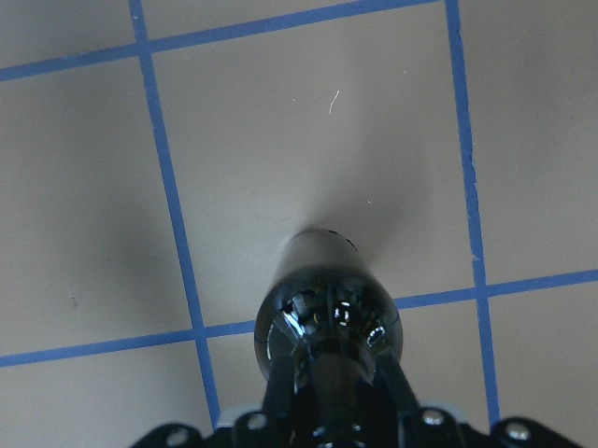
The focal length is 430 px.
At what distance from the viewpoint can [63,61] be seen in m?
0.343

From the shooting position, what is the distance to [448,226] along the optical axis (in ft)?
1.158

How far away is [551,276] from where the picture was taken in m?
0.356

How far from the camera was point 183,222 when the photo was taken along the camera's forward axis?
1.180 ft

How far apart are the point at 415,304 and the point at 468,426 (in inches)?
9.99

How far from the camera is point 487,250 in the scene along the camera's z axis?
35.5 centimetres

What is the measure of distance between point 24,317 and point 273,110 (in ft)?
0.926

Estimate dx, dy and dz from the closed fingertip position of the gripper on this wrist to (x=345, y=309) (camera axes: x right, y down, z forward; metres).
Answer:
(0.008, -0.020, 0.035)

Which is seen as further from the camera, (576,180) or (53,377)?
(53,377)

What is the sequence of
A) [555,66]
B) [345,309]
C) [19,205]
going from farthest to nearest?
1. [19,205]
2. [555,66]
3. [345,309]

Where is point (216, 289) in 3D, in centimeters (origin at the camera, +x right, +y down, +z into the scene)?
(-7.5, 5.8, 36.7)

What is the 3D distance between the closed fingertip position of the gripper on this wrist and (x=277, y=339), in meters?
0.047

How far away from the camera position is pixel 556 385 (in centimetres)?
37.0

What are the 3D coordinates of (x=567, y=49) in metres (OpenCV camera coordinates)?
(0.202, -0.133, 0.330)

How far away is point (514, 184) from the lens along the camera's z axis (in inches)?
13.64

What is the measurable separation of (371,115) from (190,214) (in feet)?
0.551

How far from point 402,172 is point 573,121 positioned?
0.138 m

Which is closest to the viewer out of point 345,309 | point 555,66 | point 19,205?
point 345,309

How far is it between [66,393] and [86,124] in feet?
0.784

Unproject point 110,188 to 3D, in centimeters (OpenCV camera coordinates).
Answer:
(-16.0, -2.8, 35.7)

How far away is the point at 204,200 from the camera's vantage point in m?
0.356

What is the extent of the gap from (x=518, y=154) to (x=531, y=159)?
0.011 meters

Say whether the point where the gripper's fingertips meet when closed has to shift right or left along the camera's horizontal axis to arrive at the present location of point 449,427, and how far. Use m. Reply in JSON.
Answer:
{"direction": "right", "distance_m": 0.026}

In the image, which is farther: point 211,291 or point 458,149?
point 211,291

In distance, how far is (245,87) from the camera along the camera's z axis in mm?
342

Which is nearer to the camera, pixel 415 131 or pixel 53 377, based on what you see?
pixel 415 131

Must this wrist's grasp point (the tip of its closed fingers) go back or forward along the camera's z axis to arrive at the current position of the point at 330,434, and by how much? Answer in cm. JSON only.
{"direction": "back", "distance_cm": 4.3}
